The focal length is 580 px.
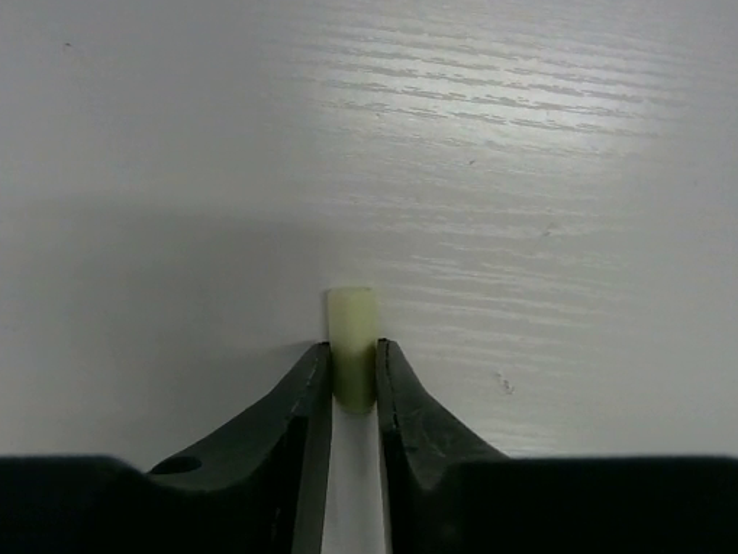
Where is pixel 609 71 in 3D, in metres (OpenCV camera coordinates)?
(0.064, -0.054, 0.150)

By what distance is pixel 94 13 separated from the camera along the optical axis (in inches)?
5.47

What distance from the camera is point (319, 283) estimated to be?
0.152 metres

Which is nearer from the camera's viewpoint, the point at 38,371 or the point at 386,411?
the point at 386,411

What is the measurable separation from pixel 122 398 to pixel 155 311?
0.084 ft

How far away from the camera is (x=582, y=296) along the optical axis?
15.9 cm

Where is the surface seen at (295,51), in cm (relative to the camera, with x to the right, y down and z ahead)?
(-1.8, -5.6, 14.4)

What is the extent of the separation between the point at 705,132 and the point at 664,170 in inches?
0.60

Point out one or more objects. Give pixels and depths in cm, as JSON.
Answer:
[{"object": "thin white pen", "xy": [353, 480], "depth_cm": 16.0}]

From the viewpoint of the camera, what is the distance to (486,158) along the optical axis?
0.151 meters

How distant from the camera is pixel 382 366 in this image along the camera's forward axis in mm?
125

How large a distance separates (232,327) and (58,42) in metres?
0.081

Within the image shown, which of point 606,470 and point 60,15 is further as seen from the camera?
point 60,15

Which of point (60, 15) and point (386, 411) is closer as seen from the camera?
point (386, 411)

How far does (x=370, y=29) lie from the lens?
14.4 cm

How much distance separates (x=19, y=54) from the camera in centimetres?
13.9

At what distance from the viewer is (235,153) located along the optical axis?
0.146 meters

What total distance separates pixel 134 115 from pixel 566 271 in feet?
0.394
